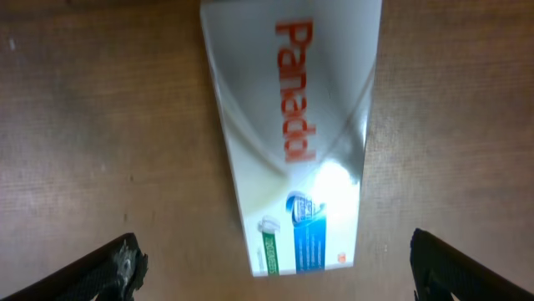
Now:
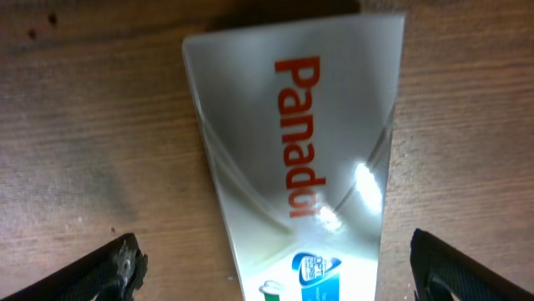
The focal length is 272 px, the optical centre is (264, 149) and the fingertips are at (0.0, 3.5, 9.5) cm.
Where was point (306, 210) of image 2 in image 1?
[299, 156]
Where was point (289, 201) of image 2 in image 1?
[285, 147]
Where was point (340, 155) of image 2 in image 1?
[327, 108]
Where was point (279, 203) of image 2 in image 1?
[276, 149]
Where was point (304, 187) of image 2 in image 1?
[297, 135]
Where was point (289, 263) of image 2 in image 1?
[283, 204]
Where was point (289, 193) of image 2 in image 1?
[285, 140]
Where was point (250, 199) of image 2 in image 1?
[252, 143]
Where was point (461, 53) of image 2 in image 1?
[438, 26]
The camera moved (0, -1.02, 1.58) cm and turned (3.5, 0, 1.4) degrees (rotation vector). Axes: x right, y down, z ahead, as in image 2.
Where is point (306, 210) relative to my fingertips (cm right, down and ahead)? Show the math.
In image 1: (299, 156)
Lens distortion: small
Without the rotation = (299, 156) rotated by (-3.5, 0, -1.4) degrees = (299, 172)
Parallax in y = 172 - 210 = -38 px
Pixels from centre = 172 - 149 = 23 px
Depth = (focal length × move down - pixels from centre × move ahead) / parallax = (272 × (-1.02) - 23 × 1.58) / (-38) = (-277.44 - 36.34) / (-38) = -313.78 / (-38) = 8.3 cm
Right of the camera = (x - centre x) × depth / focal length = (306 - 264) × 8.3 / 272 = 1.3 cm
Down from the camera = (y - centre y) × depth / focal length = (210 - 149) × 8.3 / 272 = 1.9 cm
Offset = (right, down, depth) - fingertips = (1.3, 1.9, 8.3) - (0.0, 3.5, 9.5) = (1.3, -1.6, -1.2) cm
Between the fingers? no
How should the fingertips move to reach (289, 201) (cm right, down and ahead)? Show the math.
In image 1: (285, 147)
Lens distortion: small
Without the rotation = (285, 147) rotated by (-3.5, 0, -1.4) degrees = (285, 163)
Parallax in y = 163 - 201 = -38 px
Pixels from centre = 163 - 149 = 14 px
Depth = (focal length × move down - pixels from centre × move ahead) / parallax = (272 × (-1.02) - 14 × 1.58) / (-38) = (-277.44 - 22.12) / (-38) = -299.56 / (-38) = 7.9 cm
Right of the camera = (x - centre x) × depth / focal length = (289 - 264) × 7.9 / 272 = 0.7 cm
Down from the camera = (y - centre y) × depth / focal length = (201 - 149) × 7.9 / 272 = 1.5 cm
Offset = (right, down, depth) - fingertips = (0.7, 1.5, 7.9) - (0.0, 3.5, 9.5) = (0.7, -2.0, -1.6) cm
Between the fingers? no
